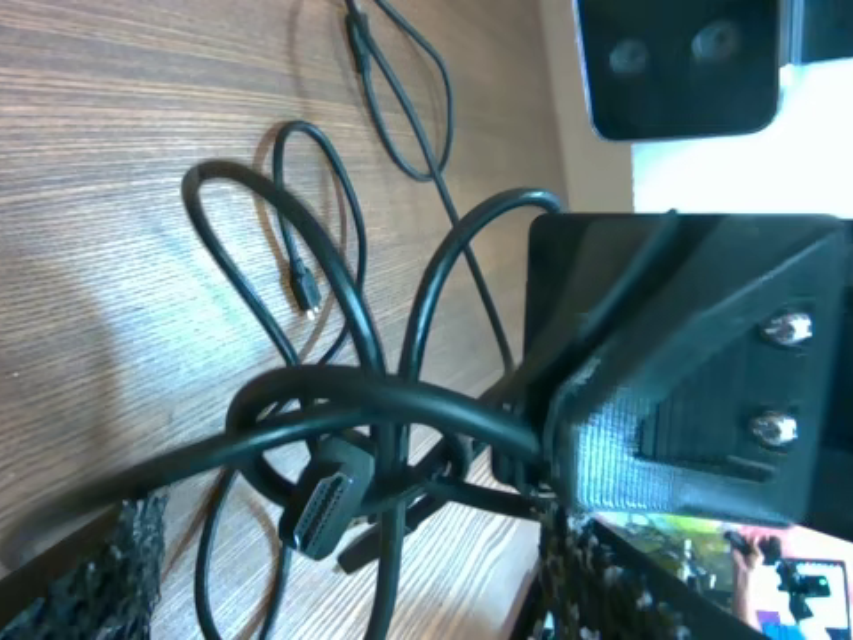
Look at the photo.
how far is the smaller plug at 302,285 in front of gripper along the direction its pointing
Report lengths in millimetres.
225
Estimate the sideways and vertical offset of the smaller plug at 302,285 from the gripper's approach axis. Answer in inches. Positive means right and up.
(-1.3, -2.0)
